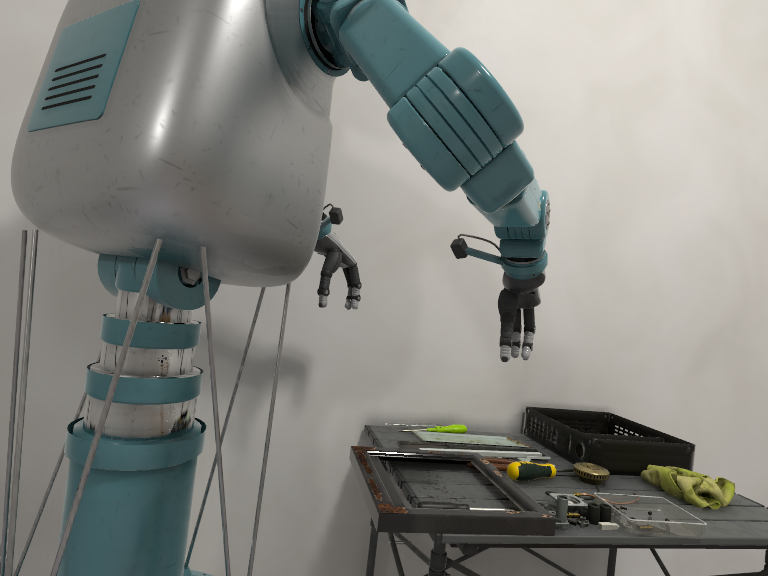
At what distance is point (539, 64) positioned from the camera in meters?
1.268

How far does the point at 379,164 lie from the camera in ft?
3.871

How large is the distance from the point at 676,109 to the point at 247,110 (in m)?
1.274

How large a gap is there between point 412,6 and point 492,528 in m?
1.133

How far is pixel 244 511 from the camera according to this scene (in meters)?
1.115

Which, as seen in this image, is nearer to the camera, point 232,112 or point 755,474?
point 232,112

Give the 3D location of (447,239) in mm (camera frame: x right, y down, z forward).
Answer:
(155, -119, 1217)

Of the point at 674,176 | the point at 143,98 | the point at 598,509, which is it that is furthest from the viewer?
the point at 674,176

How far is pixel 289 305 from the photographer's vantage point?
1.136 m

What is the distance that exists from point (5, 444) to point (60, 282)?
345mm

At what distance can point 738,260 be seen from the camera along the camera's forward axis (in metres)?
1.402

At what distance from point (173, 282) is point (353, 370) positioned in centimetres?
60.0

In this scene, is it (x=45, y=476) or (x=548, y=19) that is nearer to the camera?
(x=45, y=476)

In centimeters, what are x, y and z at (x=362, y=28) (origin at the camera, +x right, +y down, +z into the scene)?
(-2.3, -27.8, 53.4)

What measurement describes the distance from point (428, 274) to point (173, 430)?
70.7 centimetres

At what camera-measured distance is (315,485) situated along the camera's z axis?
1149 millimetres

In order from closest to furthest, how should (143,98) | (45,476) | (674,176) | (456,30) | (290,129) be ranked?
(143,98), (290,129), (45,476), (456,30), (674,176)

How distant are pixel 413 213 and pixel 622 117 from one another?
63.6 centimetres

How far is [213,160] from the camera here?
53.2 cm

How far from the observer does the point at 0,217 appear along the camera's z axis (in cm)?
101.1

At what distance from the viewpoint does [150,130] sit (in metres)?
0.505

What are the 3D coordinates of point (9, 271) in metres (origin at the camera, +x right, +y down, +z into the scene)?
(-0.763, -0.034, 1.015)

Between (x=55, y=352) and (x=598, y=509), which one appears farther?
(x=55, y=352)
